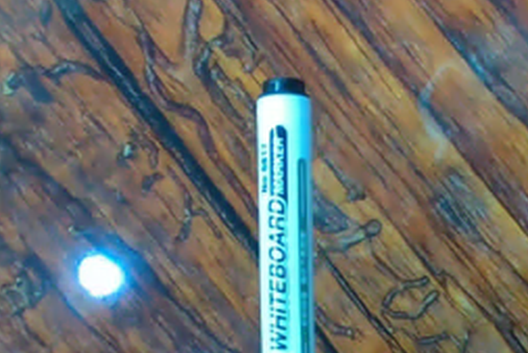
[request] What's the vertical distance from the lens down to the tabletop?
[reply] About 408 millimetres.
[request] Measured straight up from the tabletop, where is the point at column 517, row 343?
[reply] About 0 millimetres.
